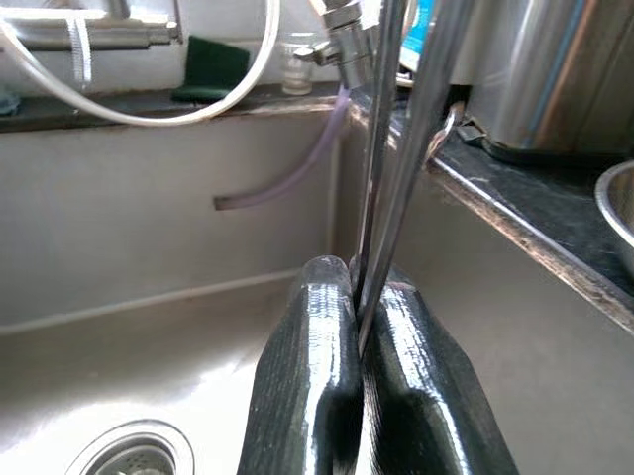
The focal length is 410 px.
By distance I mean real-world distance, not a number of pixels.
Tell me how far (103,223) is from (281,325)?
15.72 inches

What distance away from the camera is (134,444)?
0.36 meters

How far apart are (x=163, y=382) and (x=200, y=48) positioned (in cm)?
33.9

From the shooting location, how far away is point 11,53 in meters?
0.30

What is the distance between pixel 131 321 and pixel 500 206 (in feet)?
1.34

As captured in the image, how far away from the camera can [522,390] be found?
248mm

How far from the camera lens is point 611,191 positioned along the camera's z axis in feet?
0.69

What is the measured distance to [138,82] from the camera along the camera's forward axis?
38.5cm

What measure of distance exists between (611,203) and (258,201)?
332mm

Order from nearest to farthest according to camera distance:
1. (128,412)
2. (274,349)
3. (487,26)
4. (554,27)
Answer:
(274,349) → (554,27) → (487,26) → (128,412)

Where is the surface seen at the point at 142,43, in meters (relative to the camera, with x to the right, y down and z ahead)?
(-0.156, -0.169, 0.347)

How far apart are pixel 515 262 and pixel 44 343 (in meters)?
0.47

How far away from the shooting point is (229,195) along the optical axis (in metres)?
0.43

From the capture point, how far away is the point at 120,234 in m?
0.42

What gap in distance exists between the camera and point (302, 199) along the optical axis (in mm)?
470

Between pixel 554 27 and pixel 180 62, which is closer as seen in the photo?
pixel 554 27

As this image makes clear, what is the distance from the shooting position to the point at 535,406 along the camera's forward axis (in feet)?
0.79

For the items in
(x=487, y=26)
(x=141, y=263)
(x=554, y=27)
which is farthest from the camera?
(x=141, y=263)

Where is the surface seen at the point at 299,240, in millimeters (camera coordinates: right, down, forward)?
(-26, 6, 501)

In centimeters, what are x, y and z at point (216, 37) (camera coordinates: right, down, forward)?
(-10.3, -19.7, 39.3)

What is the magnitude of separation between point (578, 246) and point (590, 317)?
3.7cm

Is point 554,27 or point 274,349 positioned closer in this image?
point 274,349

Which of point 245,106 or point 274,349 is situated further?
point 245,106
